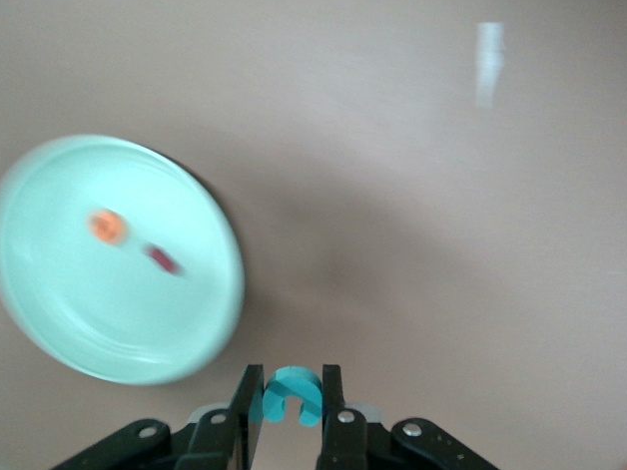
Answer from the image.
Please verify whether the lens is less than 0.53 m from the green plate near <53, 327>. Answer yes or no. Yes.
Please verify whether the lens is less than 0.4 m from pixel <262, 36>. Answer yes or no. Yes.
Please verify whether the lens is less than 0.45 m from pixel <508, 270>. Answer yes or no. Yes.
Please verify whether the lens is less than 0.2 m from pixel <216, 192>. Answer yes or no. No.
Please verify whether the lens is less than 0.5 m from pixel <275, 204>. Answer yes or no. Yes.
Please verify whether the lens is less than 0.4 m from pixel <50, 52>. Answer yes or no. Yes.
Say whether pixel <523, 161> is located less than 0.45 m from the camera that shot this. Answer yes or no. Yes.
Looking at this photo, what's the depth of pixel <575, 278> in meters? ~0.288 m.
